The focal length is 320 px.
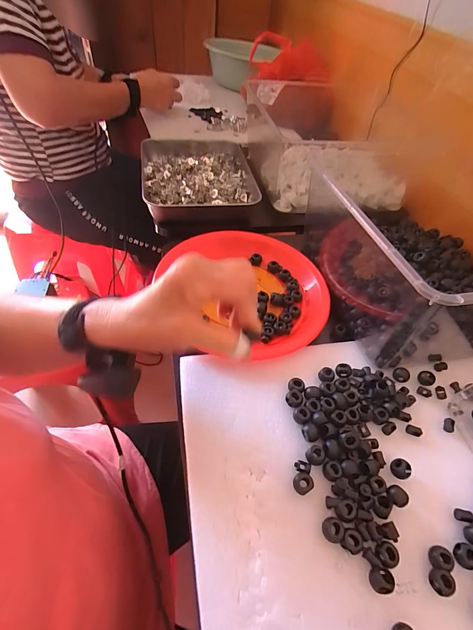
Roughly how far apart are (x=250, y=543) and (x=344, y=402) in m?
0.156

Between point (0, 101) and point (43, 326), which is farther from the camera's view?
point (0, 101)

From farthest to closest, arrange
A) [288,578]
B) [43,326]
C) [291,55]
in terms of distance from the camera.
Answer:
[291,55] → [43,326] → [288,578]

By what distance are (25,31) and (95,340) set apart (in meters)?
0.577

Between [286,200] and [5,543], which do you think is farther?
[286,200]

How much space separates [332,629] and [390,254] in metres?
0.297

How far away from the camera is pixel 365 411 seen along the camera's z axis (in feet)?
1.065

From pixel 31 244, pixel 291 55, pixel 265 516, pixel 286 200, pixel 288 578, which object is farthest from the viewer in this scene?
pixel 31 244

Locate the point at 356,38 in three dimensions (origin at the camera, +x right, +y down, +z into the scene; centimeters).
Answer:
(25.8, -59.5, 69.0)

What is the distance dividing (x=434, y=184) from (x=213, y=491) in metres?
0.594

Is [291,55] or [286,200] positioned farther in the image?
[291,55]

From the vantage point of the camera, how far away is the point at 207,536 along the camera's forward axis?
26.1cm

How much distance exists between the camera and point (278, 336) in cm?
40.1

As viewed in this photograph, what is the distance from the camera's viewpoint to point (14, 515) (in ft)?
0.688

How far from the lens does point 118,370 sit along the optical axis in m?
0.298

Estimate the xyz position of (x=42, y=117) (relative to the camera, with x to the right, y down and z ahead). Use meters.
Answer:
(-0.354, -0.360, 0.584)

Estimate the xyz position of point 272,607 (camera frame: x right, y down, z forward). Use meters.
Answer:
(0.027, 0.216, 0.236)

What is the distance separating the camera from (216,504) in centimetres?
27.6

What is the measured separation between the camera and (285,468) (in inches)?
11.71

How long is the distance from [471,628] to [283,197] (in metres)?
0.560

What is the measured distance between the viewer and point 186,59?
39.27 inches

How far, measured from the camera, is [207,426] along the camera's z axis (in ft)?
1.032

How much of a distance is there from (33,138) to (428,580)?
0.949 metres
